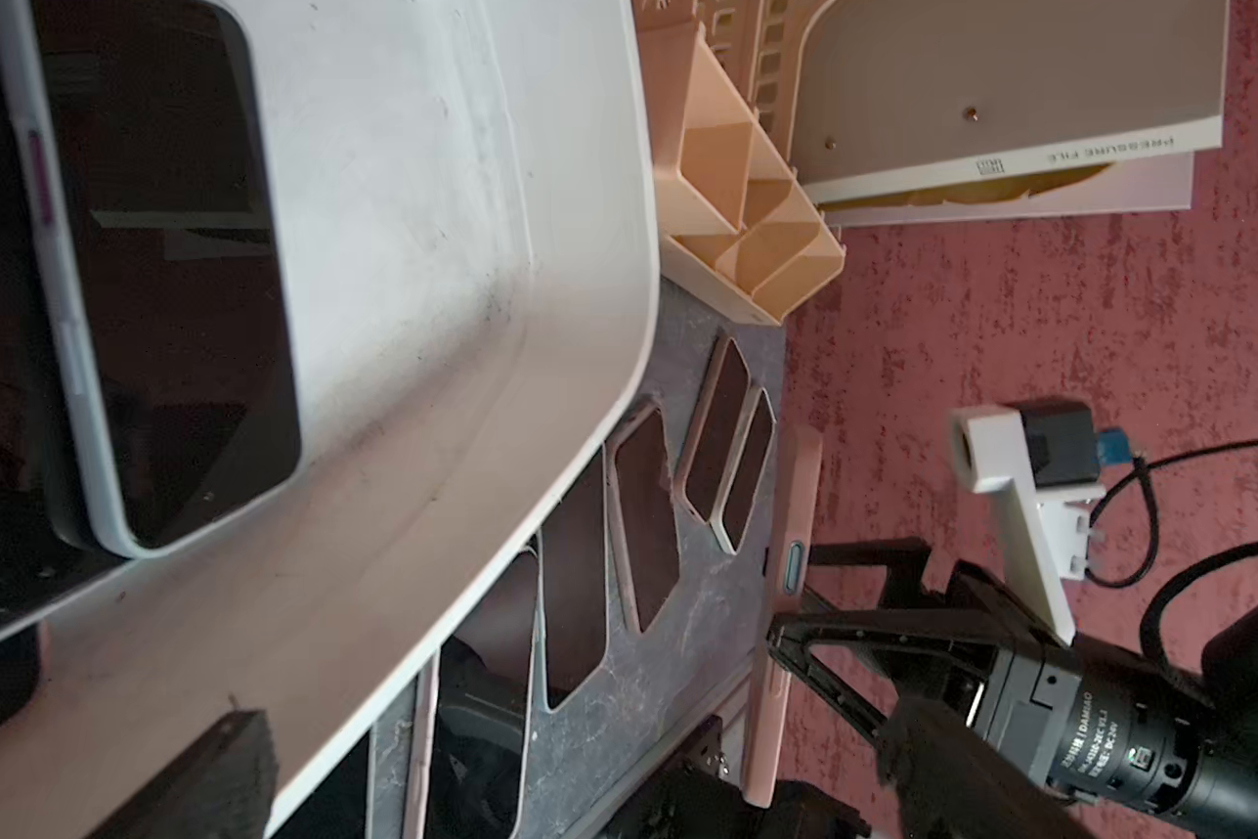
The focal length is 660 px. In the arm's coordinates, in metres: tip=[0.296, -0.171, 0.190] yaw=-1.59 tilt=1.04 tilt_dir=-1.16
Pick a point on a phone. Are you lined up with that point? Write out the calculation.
Phone: pixel (124, 54)
Spot straight below the gripper: (120, 536)
Gap right in the picture ≈ 0.011 m
Gap up in the picture ≈ 0.120 m
Picture right, in the arm's axes = (cos(yaw), sin(yaw)) = (cos(-1.59), sin(-1.59)) = (-0.019, -1.000)
Picture up, in the arm's axes = (-sin(yaw), cos(yaw)) = (1.000, -0.019)
Move = gap right × picture right + gap up × picture up = 0.011 × (-0.019, -1.000) + 0.120 × (1.000, -0.019) = (0.120, -0.013) m
Goal = tip + move = (0.296, -0.171) + (0.120, -0.013) = (0.416, -0.184) m
Length of the move = √(0.120² + (-0.013)²) = 0.121 m
Lined up (within 0.02 m)? 0.121 ≥ 0.02, so no
